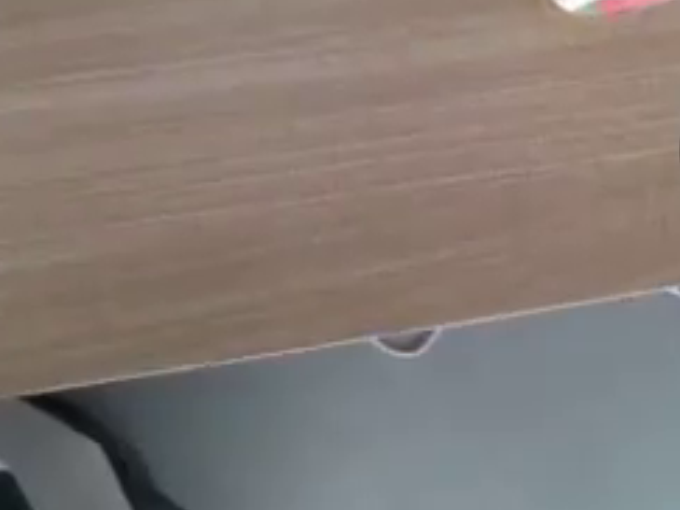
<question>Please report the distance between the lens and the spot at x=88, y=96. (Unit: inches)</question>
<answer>15.5</answer>
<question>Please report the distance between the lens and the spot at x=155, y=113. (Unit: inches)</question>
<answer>15.7</answer>
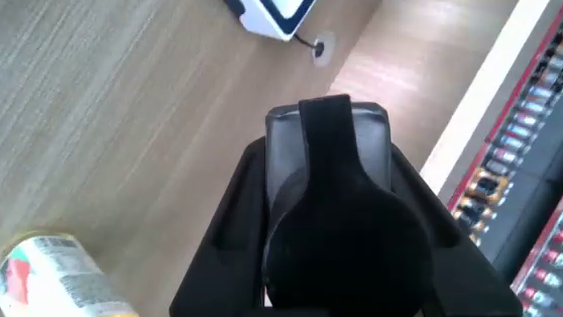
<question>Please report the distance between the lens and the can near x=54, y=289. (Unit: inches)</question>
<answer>9.9</answer>
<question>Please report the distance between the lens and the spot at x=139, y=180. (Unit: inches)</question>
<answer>14.8</answer>
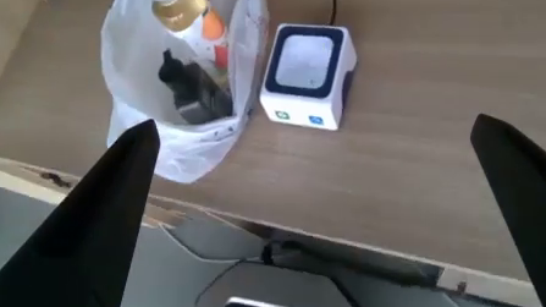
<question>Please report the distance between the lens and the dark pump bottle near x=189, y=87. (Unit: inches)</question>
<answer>18.0</answer>
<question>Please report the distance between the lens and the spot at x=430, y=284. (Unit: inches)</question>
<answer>40.4</answer>
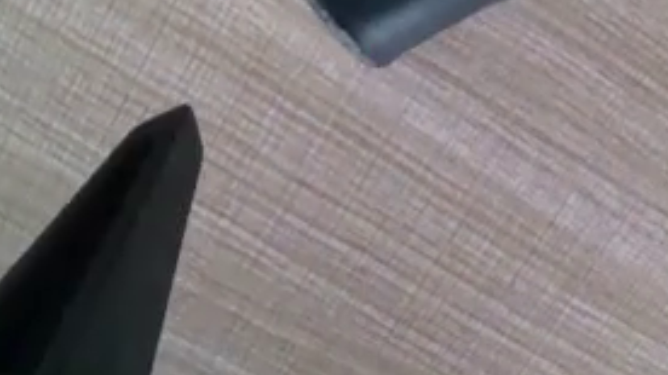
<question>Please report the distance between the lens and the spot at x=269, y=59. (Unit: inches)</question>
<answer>8.8</answer>
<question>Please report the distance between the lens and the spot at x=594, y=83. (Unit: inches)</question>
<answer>8.5</answer>
